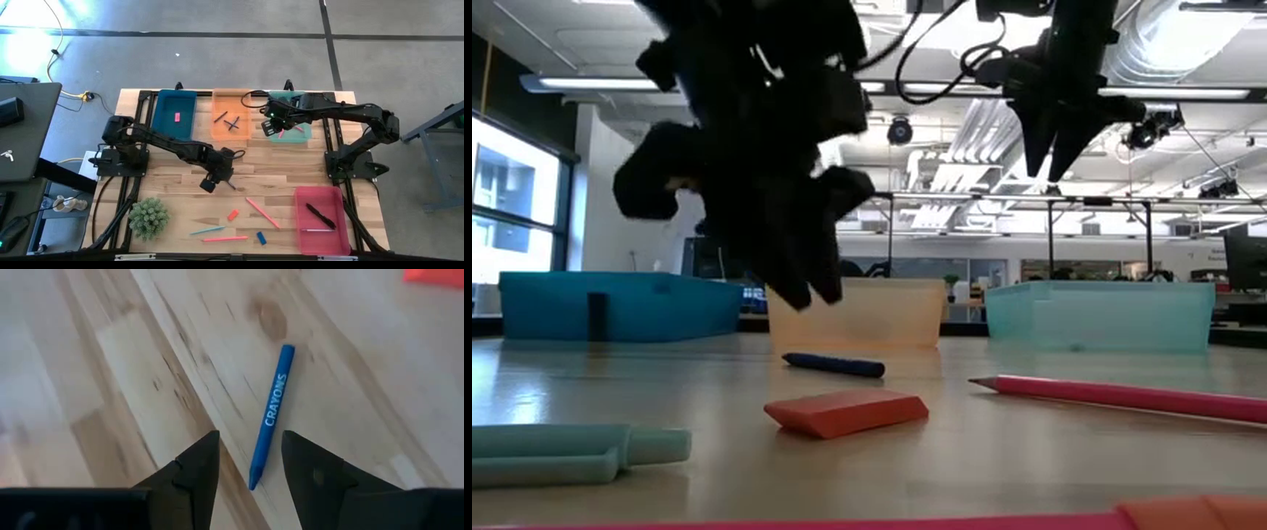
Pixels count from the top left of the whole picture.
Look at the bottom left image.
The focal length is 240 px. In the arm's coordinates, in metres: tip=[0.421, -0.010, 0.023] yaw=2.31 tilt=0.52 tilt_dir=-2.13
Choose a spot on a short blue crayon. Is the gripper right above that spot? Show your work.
Short blue crayon: at (272, 417)
Where the gripper would land: (258, 441)
Gap right in the image ≈ 0.009 m
Gap up in the image ≈ 0.015 m
Image right, in the arm's axes = (cos(yaw), sin(yaw)) = (cos(2.31), sin(2.31)) = (-0.674, 0.739)
Image up, in the arm's axes = (-sin(yaw), cos(yaw)) = (-0.739, -0.674)
Move = gap right × image right + gap up × image up = 0.009 × (-0.674, 0.739) + 0.015 × (-0.739, -0.674) = (-0.017, -0.003) m
Goal = tip + move = (0.421, -0.010) + (-0.017, -0.003) = (0.404, -0.013) m
Distance to move = √((-0.017)² + (-0.003)²) = 0.017 m
Lined up (within 0.02 m)? 0.017 < 0.02, so yes
